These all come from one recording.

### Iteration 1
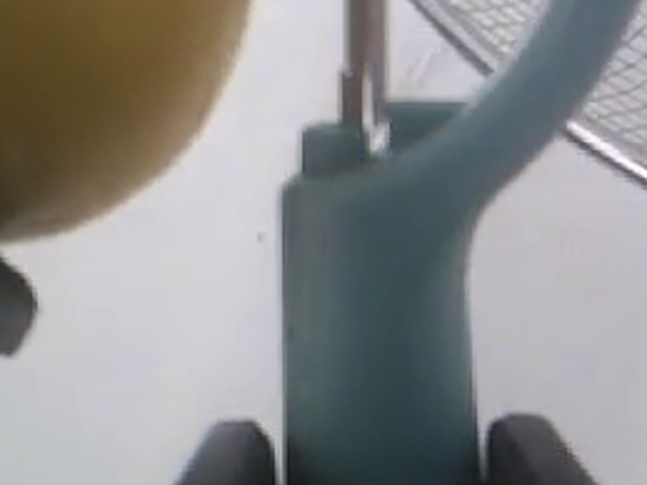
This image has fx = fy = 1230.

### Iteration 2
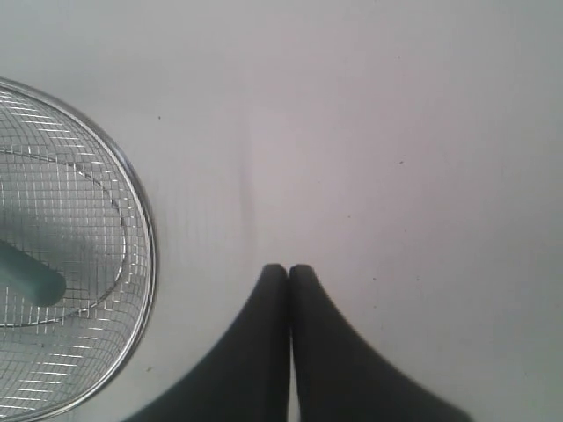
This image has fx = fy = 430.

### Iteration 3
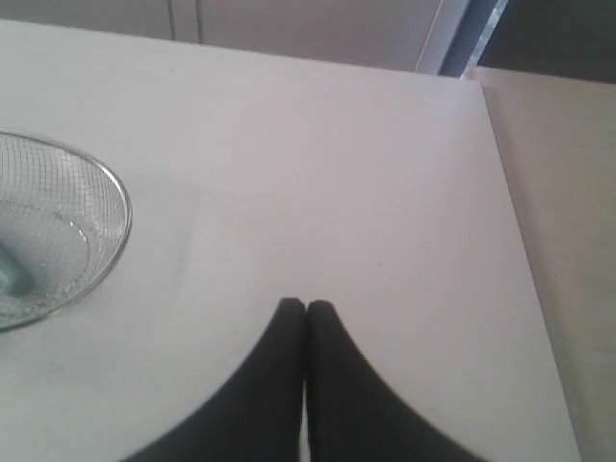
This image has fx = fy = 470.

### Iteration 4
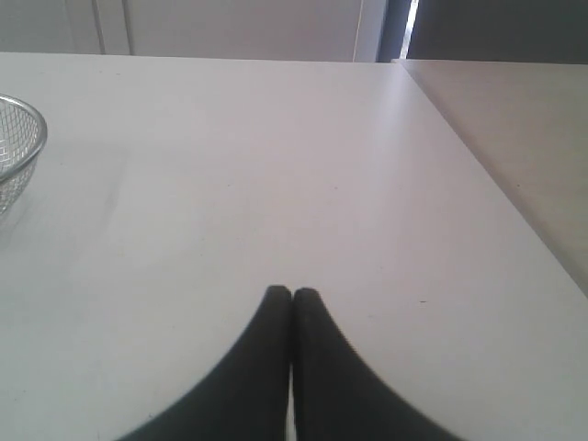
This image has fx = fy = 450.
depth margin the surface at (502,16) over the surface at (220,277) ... 48.8 cm
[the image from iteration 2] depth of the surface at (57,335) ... 30.4 cm
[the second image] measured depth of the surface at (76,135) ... 29.3 cm
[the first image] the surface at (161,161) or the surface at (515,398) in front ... the surface at (161,161)
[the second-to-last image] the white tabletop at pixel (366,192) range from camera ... 56.5 cm
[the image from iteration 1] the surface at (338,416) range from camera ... 10.4 cm
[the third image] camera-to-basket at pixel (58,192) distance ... 48.7 cm
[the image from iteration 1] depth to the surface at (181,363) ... 38.9 cm
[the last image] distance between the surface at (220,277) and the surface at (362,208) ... 14.8 cm
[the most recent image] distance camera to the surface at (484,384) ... 27.5 cm
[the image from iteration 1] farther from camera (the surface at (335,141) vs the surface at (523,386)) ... the surface at (523,386)
